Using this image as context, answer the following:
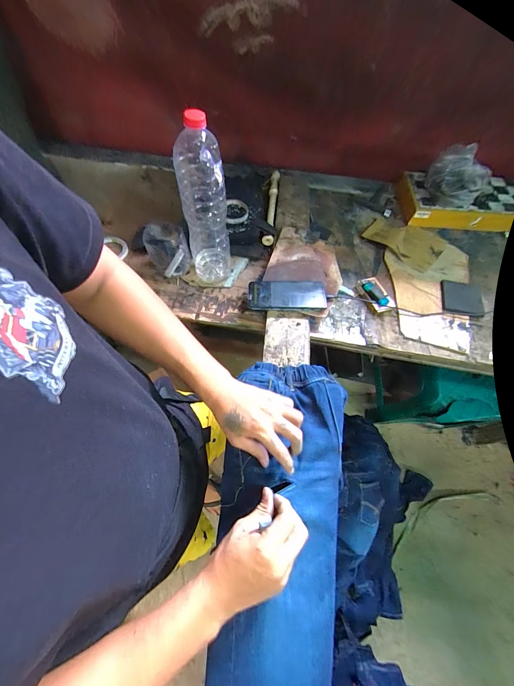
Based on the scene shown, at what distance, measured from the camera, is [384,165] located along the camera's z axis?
37.29 inches

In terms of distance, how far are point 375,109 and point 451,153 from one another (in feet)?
0.81

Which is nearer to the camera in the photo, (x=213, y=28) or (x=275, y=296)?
(x=275, y=296)

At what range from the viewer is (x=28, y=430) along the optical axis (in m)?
0.16

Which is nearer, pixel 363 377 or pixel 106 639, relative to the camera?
pixel 106 639

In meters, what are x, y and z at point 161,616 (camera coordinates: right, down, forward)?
(-0.101, 0.290, 0.287)

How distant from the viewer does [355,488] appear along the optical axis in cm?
84.7

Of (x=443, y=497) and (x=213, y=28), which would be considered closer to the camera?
(x=213, y=28)

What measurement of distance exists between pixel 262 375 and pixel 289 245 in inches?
14.14

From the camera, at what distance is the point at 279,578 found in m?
0.30

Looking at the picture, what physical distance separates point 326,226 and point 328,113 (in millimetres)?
353

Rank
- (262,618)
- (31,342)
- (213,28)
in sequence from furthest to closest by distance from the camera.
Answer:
(213,28), (262,618), (31,342)

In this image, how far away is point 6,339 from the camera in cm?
15.5

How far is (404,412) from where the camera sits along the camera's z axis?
1089 mm

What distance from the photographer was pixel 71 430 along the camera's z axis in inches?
7.67

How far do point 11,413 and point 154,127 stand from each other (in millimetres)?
1155

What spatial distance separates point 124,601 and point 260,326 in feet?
1.54

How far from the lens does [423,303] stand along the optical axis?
2.152 ft

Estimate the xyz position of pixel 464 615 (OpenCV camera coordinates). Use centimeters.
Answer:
(81.6, 107.1, 106.5)

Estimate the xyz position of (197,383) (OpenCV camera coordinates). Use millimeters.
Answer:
(-87, 59, 396)

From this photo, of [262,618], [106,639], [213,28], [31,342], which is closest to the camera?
[31,342]

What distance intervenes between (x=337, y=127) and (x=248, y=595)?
1.12m

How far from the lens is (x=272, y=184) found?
81.6cm
